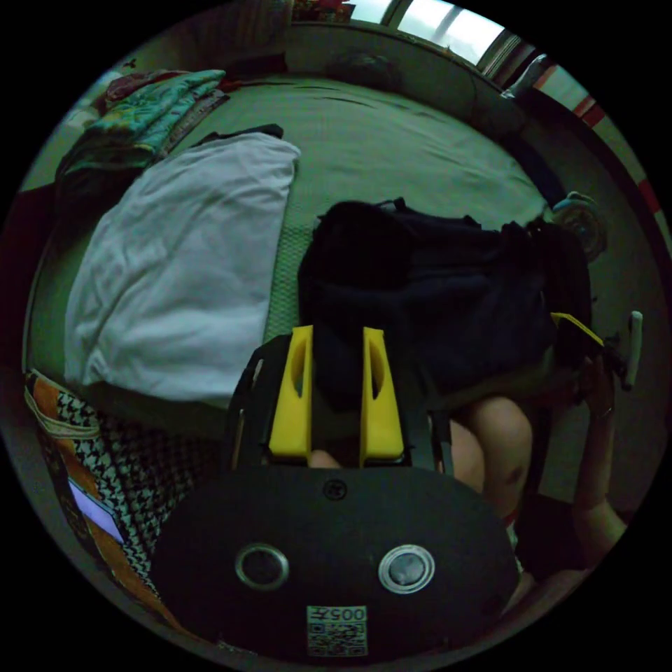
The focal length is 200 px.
- Let me check the distance from the surface at (264, 220) to the surface at (185, 362).
A) 216.6cm B) 48.5cm C) 102.5cm D) 23.0cm
- D) 23.0cm
- the depth at the surface at (430, 196)?
A) 36.2cm B) 25.2cm
- A) 36.2cm
- What is the distance between the camera and the surface at (310, 177)?
A) 29.6cm B) 57.6cm
- A) 29.6cm
